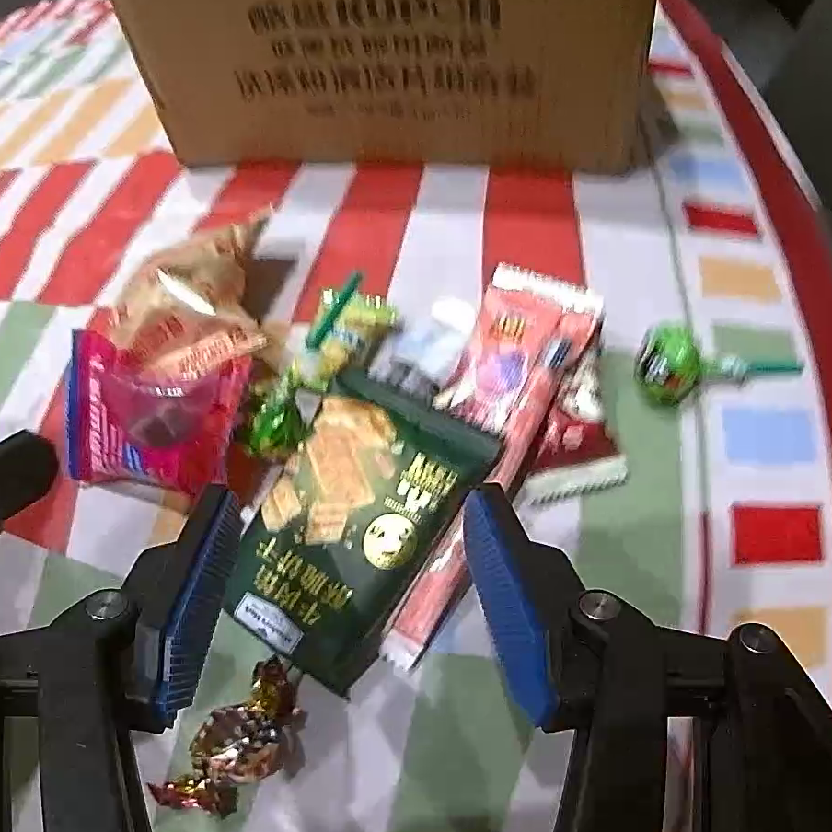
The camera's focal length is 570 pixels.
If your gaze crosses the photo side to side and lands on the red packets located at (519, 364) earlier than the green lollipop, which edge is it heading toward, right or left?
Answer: Right.
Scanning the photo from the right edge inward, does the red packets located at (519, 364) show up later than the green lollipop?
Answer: Yes.
